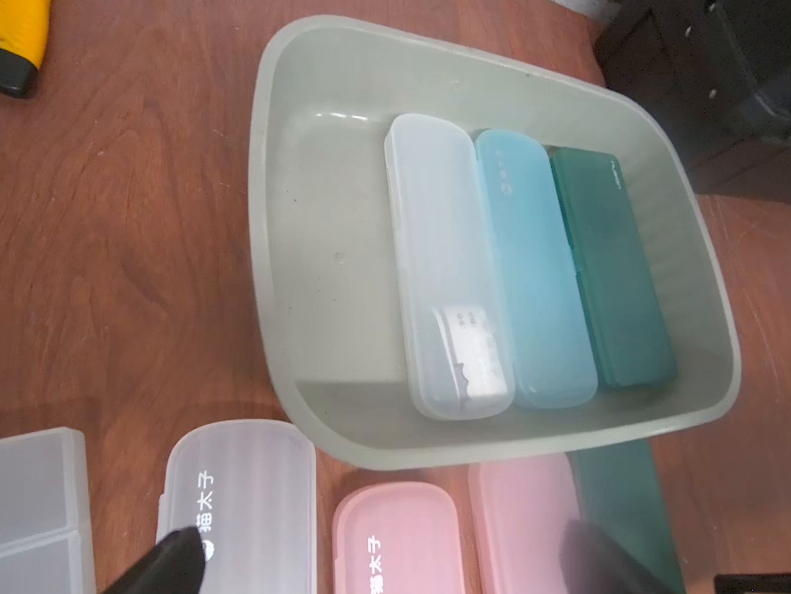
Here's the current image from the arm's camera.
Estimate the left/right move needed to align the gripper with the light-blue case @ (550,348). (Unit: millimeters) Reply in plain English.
The left-right offset of the light-blue case @ (550,348) with respect to the end effector is 121mm right.

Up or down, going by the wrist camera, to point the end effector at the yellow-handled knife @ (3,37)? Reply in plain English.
In the wrist camera image, pointing straight at the yellow-handled knife @ (3,37) requires the gripper to move up.

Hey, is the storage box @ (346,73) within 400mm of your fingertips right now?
Yes

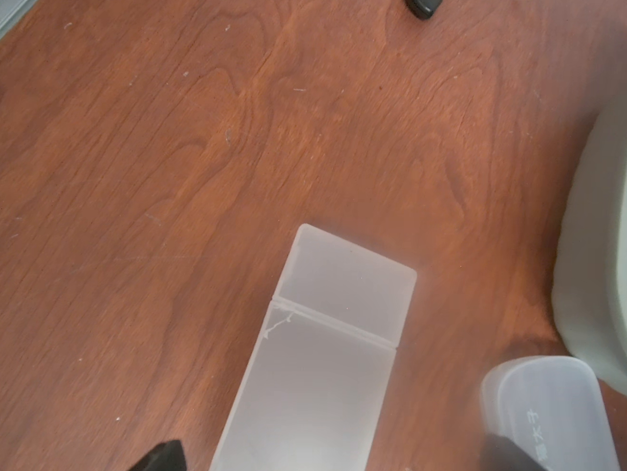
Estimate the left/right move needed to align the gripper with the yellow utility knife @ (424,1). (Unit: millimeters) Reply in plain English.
The left-right offset of the yellow utility knife @ (424,1) with respect to the end effector is 64mm right.

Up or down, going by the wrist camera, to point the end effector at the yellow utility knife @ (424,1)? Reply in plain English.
In the wrist camera image, pointing straight at the yellow utility knife @ (424,1) requires the gripper to move up.

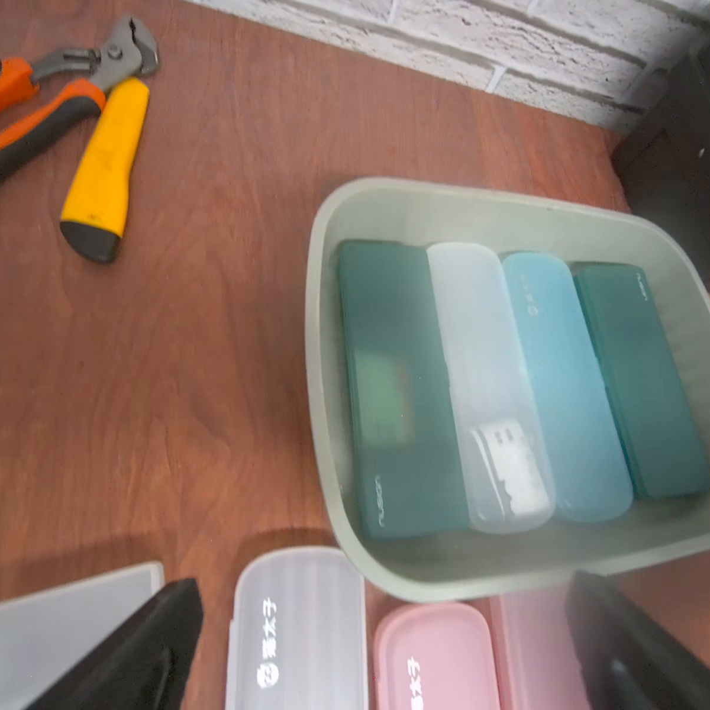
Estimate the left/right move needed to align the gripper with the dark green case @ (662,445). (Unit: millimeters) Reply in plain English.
The left-right offset of the dark green case @ (662,445) with respect to the end effector is 224mm right.

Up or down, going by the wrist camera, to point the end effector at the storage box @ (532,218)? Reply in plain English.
In the wrist camera image, pointing straight at the storage box @ (532,218) requires the gripper to move up.

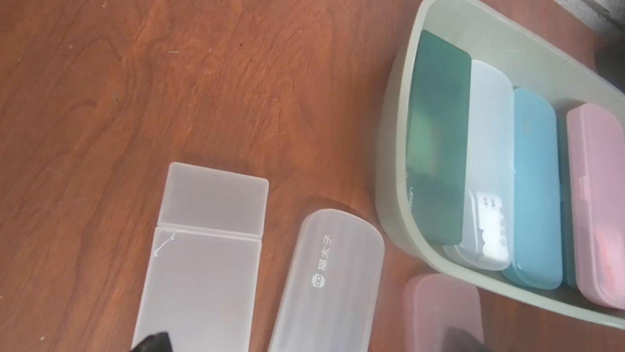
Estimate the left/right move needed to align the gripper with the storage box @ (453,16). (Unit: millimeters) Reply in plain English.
The left-right offset of the storage box @ (453,16) with respect to the end effector is 149mm right.

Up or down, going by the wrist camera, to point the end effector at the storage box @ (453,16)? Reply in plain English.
In the wrist camera image, pointing straight at the storage box @ (453,16) requires the gripper to move up.

